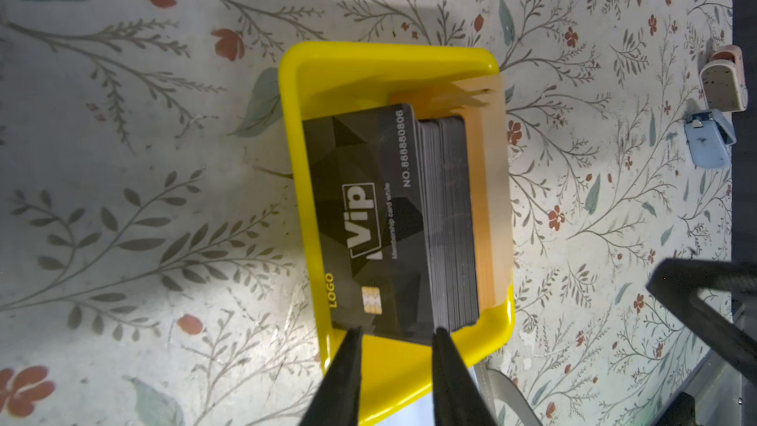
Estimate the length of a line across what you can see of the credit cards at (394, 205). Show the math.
Actual size ~ 9.0 cm
Opposite edges: (381, 107), (413, 342)
Size in pixels = sqrt((413 - 381)**2 + (342 - 107)**2) = 237 px
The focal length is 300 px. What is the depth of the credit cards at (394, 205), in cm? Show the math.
Depth = focal length * actual size / size in pixels = 300 * 9.0 / 237 = 11.4 cm
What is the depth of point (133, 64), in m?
0.107
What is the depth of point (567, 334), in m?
0.243
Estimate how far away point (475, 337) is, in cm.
14.5
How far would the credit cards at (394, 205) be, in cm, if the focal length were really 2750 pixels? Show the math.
Depth = focal length * actual size / size in pixels = 2750 * 9.0 / 237 = 104.4 cm
